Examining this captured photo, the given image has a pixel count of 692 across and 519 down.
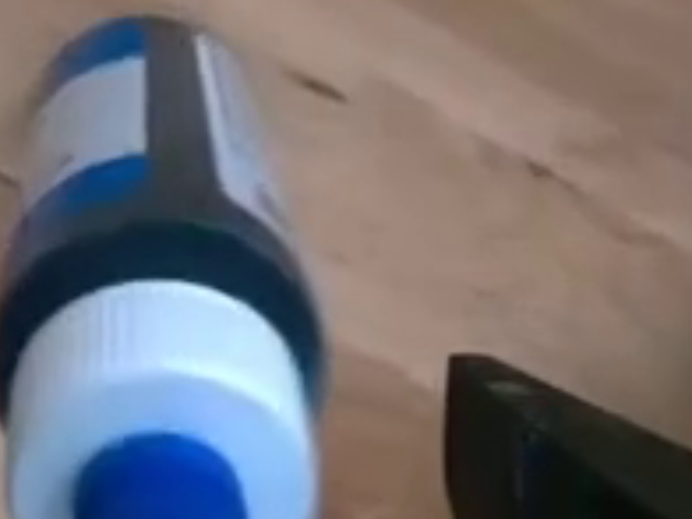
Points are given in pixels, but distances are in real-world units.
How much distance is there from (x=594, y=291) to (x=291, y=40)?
2.67 inches

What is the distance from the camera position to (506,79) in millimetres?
185

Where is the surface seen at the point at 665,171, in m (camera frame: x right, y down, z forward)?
(0.049, -0.014, 0.196)

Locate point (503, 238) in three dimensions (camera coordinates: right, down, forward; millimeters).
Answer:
(24, -4, 197)

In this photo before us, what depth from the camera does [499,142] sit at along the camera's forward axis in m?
0.19

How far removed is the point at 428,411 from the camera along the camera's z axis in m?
0.21

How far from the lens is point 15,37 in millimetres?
168

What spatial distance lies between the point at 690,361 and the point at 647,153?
40 mm

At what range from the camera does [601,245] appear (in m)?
0.20

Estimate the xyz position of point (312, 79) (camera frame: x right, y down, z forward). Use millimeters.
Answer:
(-6, -28, 179)

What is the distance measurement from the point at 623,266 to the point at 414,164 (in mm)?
40

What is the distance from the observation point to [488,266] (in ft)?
0.65

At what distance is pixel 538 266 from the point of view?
200 millimetres

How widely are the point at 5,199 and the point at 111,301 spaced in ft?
0.29

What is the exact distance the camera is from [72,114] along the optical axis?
5.41 inches

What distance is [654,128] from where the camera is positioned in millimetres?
193
